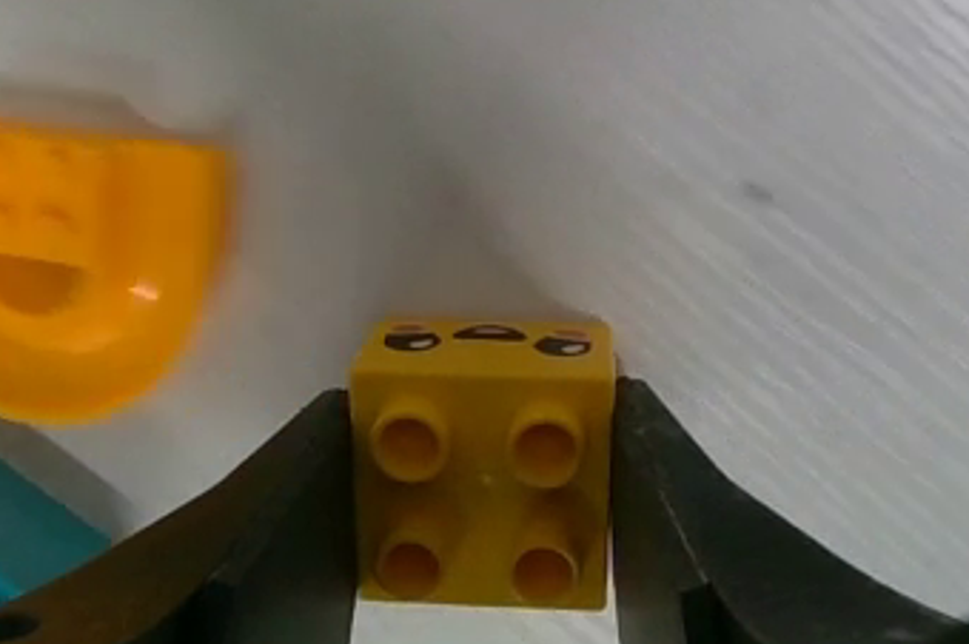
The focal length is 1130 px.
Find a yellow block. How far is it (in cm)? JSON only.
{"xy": [480, 417], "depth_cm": 13.1}
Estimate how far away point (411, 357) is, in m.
0.136
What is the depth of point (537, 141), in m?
0.145
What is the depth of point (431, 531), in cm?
13.4
